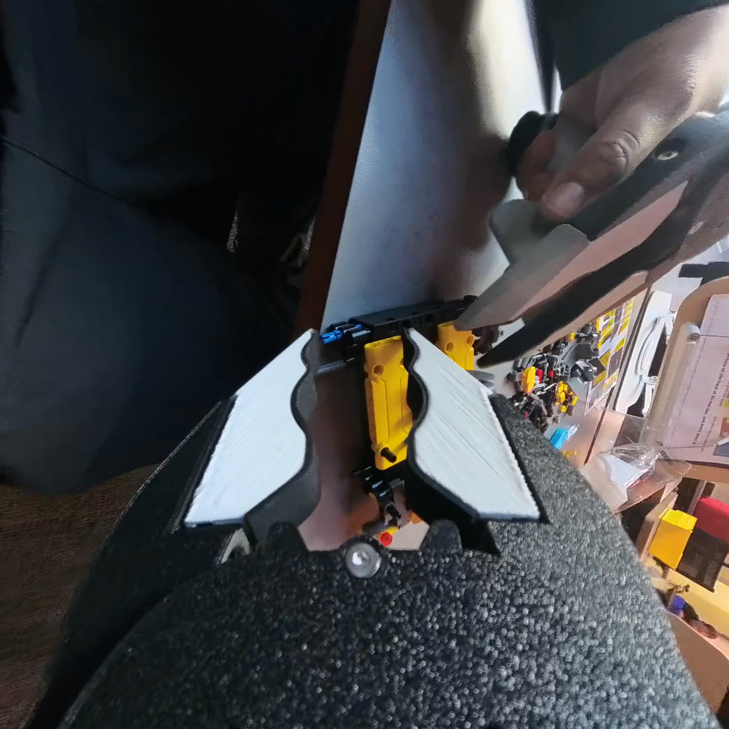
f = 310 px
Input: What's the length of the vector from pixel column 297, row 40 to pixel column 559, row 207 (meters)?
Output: 0.223m
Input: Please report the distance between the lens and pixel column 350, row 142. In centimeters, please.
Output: 15.2cm
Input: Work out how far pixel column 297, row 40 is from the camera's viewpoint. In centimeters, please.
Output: 21.7cm
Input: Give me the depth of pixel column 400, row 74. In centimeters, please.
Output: 14.9cm
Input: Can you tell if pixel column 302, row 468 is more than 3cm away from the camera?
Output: Yes
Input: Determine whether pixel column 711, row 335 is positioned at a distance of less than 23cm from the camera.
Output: No
